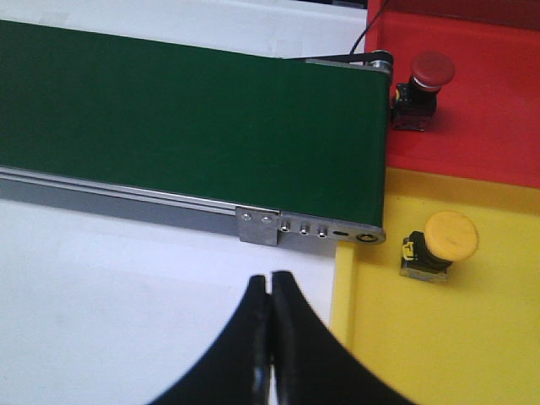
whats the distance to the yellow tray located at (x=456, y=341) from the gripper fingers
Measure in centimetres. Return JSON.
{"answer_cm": 27.7}
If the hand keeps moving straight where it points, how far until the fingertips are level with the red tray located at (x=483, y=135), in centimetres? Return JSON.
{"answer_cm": 32.1}
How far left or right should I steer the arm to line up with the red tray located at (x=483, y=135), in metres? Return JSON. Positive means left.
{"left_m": -0.213}
